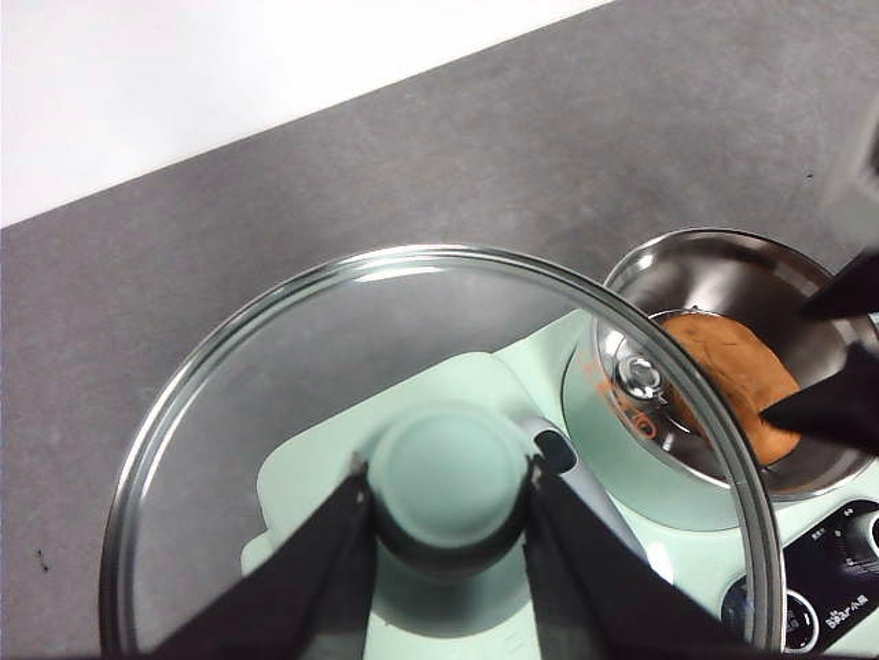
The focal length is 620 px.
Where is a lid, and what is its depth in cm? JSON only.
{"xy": [414, 391], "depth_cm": 37.2}
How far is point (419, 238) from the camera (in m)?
0.528
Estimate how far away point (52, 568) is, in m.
0.395
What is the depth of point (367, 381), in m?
0.453
